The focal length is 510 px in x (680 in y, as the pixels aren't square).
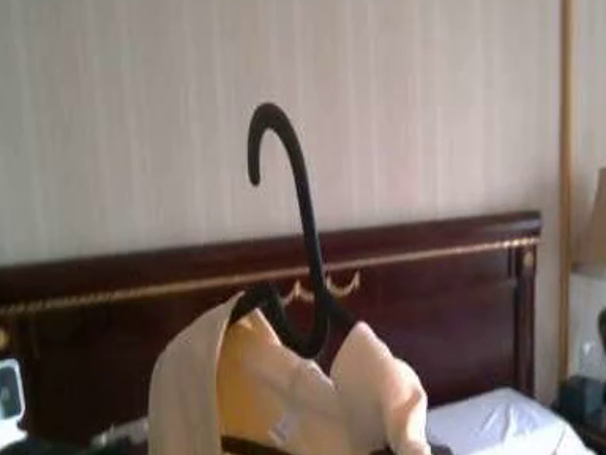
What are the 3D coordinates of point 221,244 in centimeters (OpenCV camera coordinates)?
(-25.8, 4.5, 173.0)

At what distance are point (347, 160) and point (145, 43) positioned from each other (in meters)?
0.700

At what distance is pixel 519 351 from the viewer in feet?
6.640

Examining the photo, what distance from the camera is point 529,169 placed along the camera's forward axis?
2070mm

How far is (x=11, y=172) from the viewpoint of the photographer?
1.616 metres

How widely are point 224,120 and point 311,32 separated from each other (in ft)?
1.232

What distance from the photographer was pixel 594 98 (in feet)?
7.033

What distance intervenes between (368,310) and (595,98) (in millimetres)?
1270

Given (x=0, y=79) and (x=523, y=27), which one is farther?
(x=523, y=27)

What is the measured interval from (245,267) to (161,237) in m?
0.270

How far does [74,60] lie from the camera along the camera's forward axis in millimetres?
1639

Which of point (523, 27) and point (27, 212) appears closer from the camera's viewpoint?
point (27, 212)

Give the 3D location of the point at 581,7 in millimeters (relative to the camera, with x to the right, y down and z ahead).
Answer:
(1182, -704, 2105)

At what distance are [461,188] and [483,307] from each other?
1.202 ft

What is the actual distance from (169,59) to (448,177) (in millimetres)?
1040

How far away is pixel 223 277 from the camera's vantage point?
5.636 ft

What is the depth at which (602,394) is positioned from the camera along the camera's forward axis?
1928mm

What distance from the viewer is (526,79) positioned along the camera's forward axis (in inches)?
80.73

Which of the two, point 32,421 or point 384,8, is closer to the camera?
point 32,421

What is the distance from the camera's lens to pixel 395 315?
1.877m

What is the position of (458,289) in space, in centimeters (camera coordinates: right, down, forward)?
(60.8, 18.2, 194.1)
